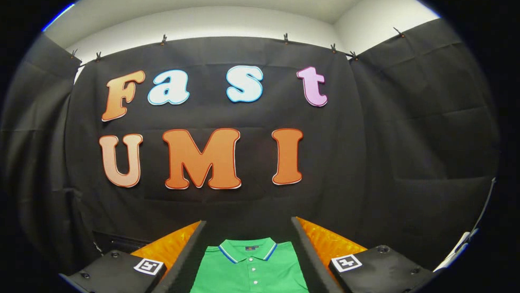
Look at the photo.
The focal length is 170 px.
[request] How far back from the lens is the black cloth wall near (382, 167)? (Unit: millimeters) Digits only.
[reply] 858
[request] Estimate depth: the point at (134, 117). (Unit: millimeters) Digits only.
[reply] 701
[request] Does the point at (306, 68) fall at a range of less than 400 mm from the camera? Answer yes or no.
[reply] no
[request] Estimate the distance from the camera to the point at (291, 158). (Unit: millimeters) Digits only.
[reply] 842
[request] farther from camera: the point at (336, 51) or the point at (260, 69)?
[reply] point at (336, 51)
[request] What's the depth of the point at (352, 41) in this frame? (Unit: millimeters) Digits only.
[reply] 1115
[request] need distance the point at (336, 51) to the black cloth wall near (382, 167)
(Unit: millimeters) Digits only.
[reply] 1016
